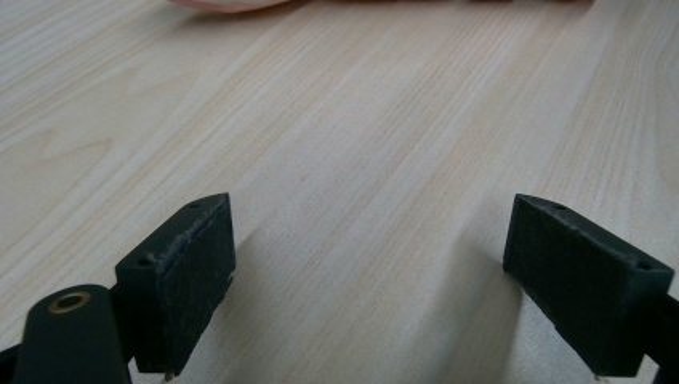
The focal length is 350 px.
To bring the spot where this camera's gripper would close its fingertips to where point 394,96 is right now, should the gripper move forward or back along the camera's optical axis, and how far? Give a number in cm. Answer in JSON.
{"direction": "forward", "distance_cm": 2.1}

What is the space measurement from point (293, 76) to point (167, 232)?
90mm

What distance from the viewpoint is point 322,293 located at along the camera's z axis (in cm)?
9.8

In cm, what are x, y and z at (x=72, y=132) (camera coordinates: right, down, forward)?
(-9.6, -2.2, 12.5)

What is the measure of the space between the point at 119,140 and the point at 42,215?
0.03 m

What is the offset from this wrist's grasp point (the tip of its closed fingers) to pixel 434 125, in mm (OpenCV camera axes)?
(25, -31, 14)

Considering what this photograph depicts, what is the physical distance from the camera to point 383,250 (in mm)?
104

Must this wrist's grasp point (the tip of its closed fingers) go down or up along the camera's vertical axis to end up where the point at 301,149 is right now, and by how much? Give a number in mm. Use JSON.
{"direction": "up", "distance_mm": 21}

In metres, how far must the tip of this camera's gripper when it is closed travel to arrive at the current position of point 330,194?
0.01

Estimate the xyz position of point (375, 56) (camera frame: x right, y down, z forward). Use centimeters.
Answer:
(1.6, -5.6, 14.4)

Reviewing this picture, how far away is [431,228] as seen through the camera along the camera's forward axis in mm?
107

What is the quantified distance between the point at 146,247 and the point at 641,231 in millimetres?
137

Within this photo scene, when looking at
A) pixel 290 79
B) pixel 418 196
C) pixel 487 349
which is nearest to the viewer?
pixel 487 349

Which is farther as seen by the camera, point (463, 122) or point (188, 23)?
point (188, 23)

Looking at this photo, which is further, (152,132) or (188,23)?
(188,23)

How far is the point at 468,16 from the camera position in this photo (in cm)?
15.7

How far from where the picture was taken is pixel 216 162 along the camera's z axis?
0.12m

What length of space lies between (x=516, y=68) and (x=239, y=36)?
0.12 meters

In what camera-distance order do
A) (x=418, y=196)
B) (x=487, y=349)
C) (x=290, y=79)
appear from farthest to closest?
(x=290, y=79) → (x=418, y=196) → (x=487, y=349)

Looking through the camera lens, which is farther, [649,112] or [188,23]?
[188,23]

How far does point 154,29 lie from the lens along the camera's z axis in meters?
0.15

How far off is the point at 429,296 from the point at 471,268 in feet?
0.05

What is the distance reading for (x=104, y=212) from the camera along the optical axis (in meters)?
0.11

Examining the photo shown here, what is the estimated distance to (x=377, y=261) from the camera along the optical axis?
0.336 feet

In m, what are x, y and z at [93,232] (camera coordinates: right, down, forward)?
(-0.075, 0.013, 0.106)

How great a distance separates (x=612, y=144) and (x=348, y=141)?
9.5 cm

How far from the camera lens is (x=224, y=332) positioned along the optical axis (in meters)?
0.09
